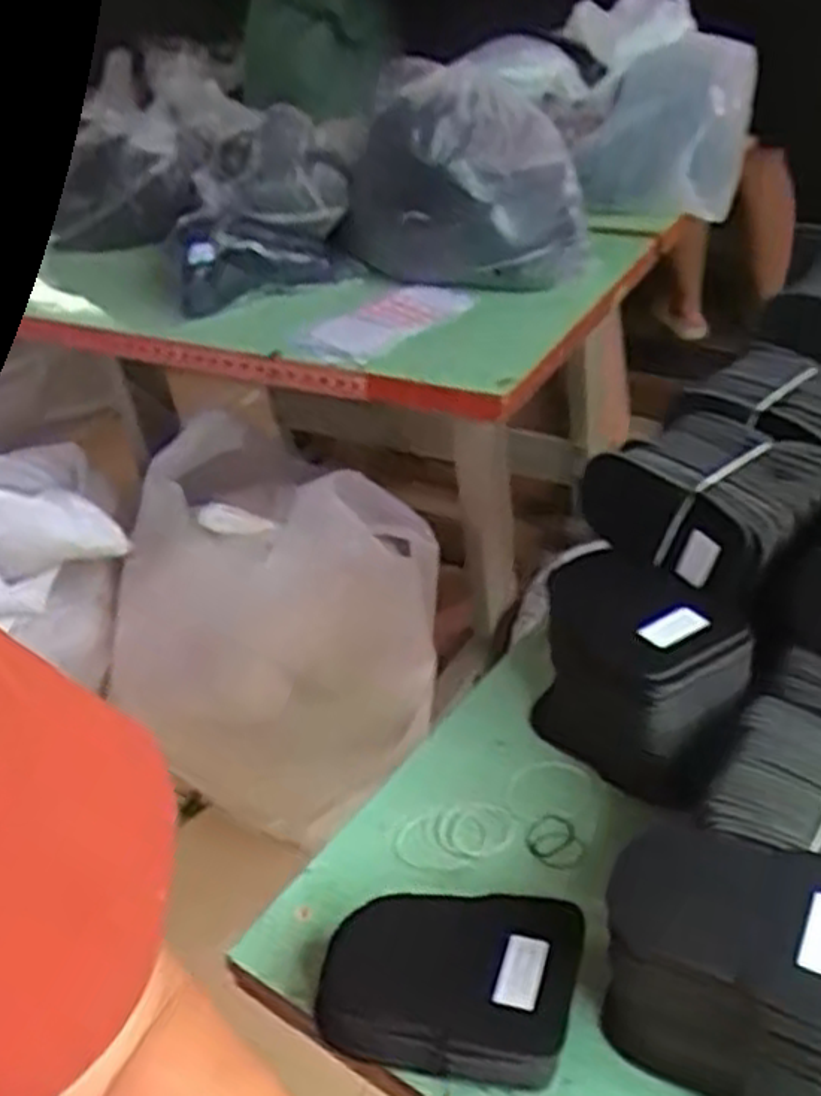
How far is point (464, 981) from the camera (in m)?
0.537
